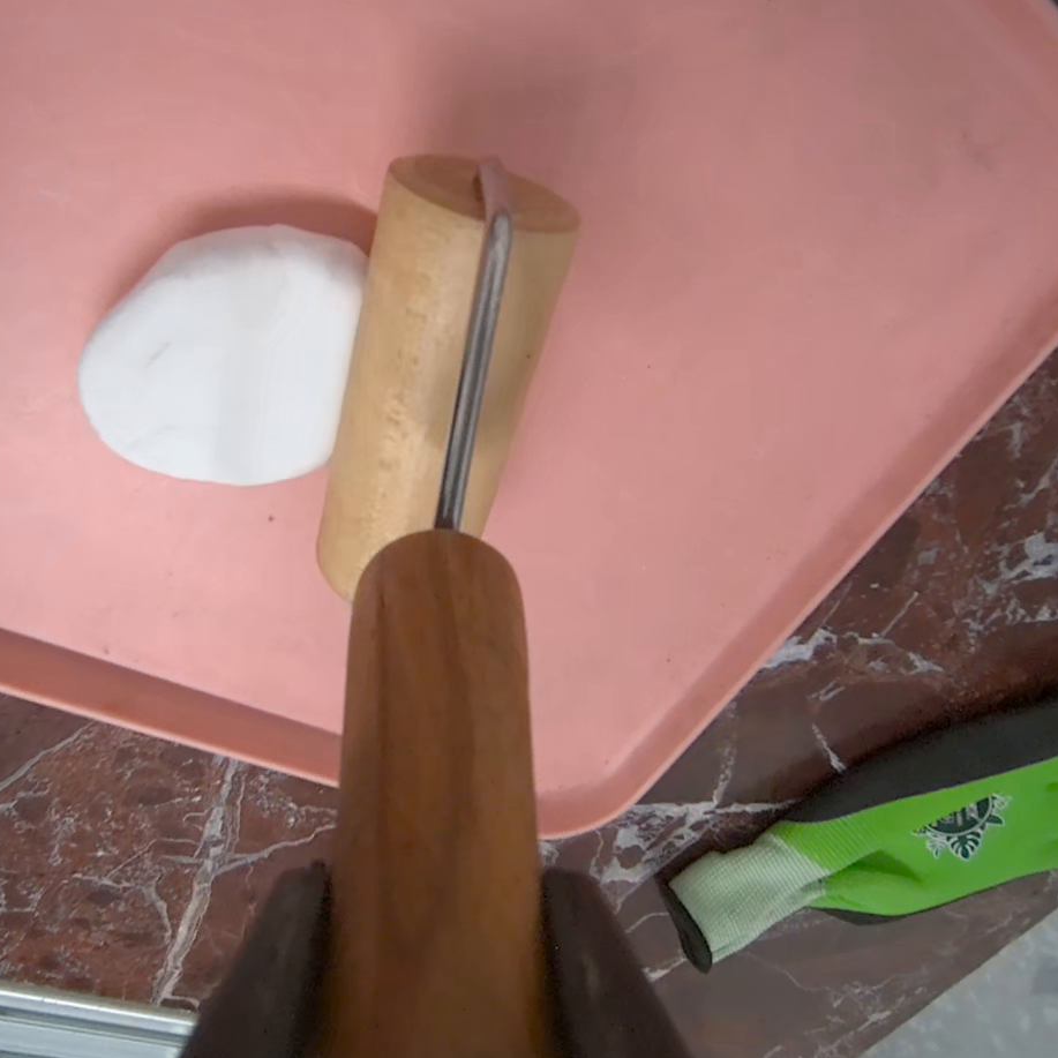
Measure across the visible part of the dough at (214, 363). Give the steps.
True span ≈ 6.0 cm
Opposite edges: (191, 479), (241, 229)
Span in pixels = sqrt((241 - 191)^2 + (479 - 229)^2) = 255 px
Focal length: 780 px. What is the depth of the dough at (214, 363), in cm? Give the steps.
Depth = focal length * true span / span in pixels = 780 * 6.0 / 255 = 18.4 cm
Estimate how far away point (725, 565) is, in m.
0.254
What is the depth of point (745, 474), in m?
0.237
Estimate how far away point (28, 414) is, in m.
0.195
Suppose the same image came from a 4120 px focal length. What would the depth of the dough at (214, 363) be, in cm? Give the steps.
Depth = focal length * true span / span in pixels = 4120 * 6.0 / 255 = 96.9 cm
